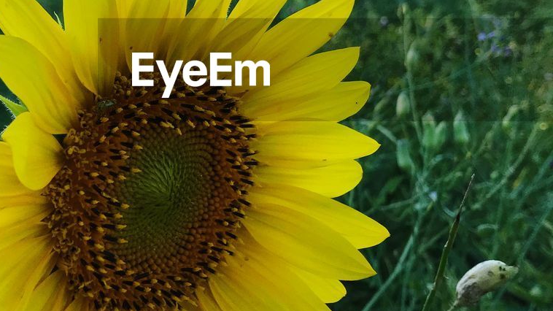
To grasp the flower disc florets @ [149, 195], the gripper must open about 8.3 cm.
The depth of the flower disc florets @ [149, 195] is 35.4 cm.
